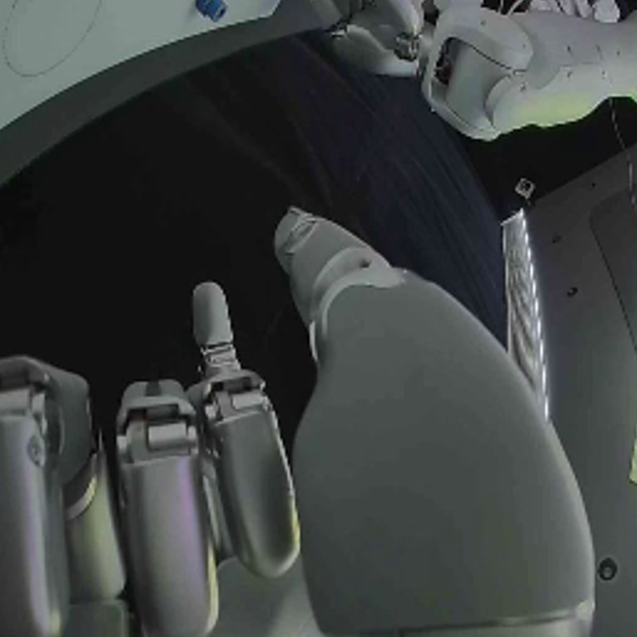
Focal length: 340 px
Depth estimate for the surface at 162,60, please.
approx. 29.0 cm
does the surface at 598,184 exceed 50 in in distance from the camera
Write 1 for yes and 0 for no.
1
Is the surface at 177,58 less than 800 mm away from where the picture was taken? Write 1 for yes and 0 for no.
1
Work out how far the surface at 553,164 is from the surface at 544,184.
approx. 19.0 cm
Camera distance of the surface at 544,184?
approx. 261.7 cm
